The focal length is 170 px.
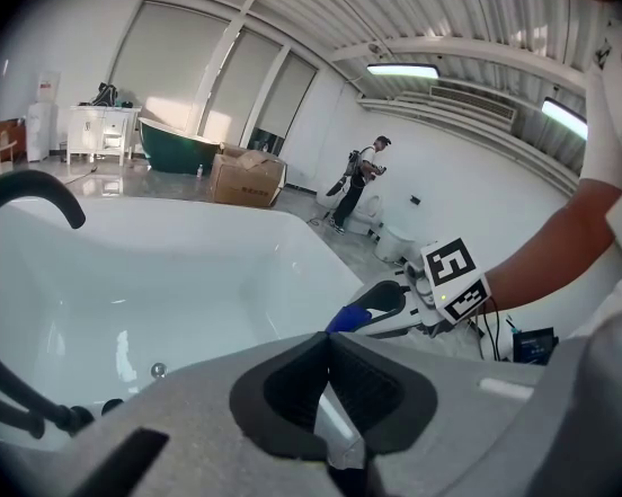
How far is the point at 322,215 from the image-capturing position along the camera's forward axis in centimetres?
320.9

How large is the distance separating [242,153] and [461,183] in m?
3.608

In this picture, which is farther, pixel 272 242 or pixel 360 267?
pixel 360 267

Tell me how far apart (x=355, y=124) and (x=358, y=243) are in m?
3.143

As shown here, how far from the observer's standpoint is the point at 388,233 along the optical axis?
2508 mm

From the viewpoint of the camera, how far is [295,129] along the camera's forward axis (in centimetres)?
320.1

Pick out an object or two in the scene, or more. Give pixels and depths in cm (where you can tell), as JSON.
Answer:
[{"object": "cap", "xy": [347, 319], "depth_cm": 22.5}, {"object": "tub", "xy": [193, 268], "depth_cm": 74.4}, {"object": "person", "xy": [361, 180]}]

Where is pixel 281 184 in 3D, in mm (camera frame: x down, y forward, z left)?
(-861, 2211, 408)

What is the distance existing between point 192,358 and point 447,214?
3563 millimetres

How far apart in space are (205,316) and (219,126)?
3.350m

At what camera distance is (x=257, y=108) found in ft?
8.579

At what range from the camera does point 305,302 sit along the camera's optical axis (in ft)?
2.562

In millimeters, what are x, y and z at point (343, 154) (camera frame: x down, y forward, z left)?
(-2425, 4025, -792)

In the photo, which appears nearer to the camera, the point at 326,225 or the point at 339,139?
the point at 326,225

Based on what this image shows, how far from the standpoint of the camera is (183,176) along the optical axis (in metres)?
2.161

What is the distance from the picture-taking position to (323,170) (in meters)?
4.106

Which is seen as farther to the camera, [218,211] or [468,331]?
[468,331]

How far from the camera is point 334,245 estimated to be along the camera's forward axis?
94.27 inches
